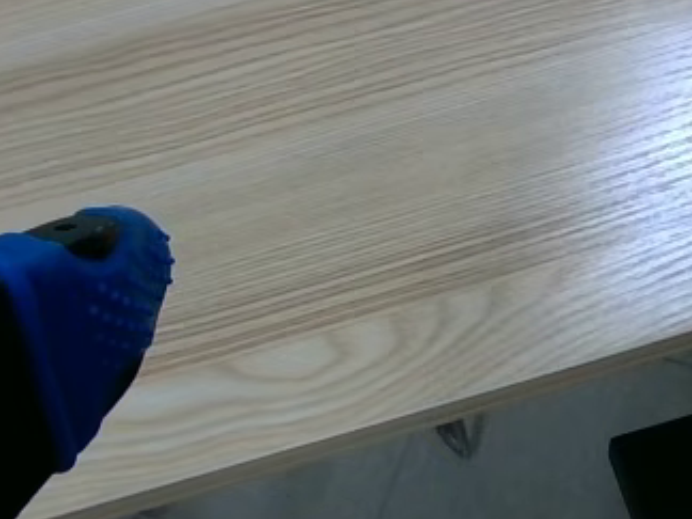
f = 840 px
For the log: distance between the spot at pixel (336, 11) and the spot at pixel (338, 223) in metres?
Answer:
Somewhere around 0.103 m.
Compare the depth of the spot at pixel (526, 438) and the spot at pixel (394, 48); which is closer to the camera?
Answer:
The spot at pixel (394, 48), it seems.
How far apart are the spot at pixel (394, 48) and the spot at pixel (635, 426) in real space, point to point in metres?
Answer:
Roughly 0.723 m.
